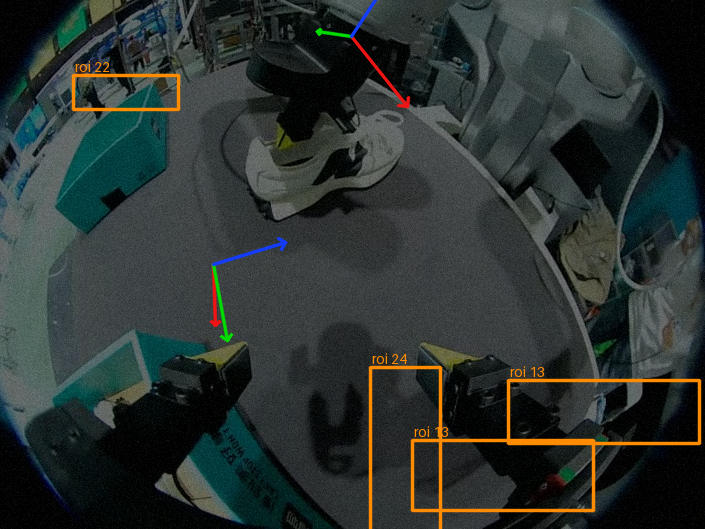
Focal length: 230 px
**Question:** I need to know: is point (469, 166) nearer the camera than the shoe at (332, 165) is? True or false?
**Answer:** False.

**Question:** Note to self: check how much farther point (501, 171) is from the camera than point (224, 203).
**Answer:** ~12.1 inches.

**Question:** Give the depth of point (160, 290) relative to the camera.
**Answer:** ~11.2 inches.

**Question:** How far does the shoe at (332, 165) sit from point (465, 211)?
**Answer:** ~10.2 inches.

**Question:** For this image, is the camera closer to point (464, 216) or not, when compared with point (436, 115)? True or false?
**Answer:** True.

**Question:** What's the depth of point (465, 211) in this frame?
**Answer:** ~15.2 inches.

